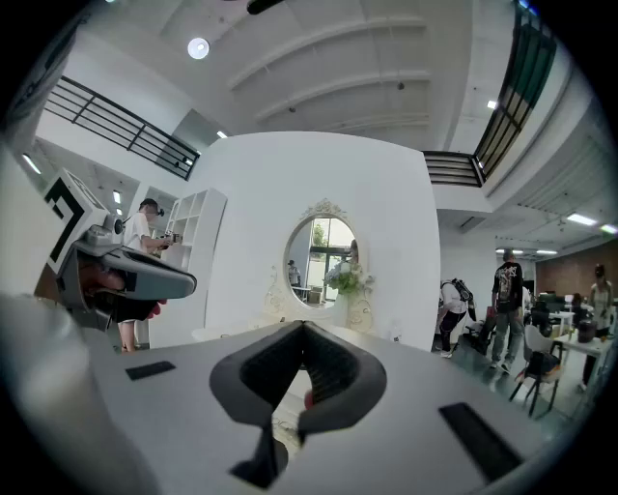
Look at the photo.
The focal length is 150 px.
[request] Who's closer to the camera, the spot at pixel (290,181) or the spot at pixel (297,225)?
A) the spot at pixel (297,225)
B) the spot at pixel (290,181)
[reply] A) the spot at pixel (297,225)
[request] Check: the spot at pixel (248,188) nearer than 100 cm to camera?
A) Yes
B) No
[reply] B) No
[request] Quick one: depth of the spot at pixel (429,229)?
A) 66 cm
B) 128 cm
[reply] A) 66 cm
[request] Depth reading at the spot at pixel (229,183)?
A) 159 cm
B) 52 cm
C) 91 cm
[reply] A) 159 cm
[request] If I'm looking through this camera, how far away is the spot at pixel (179,250)?
A) 207 cm
B) 295 cm
C) 146 cm
[reply] C) 146 cm
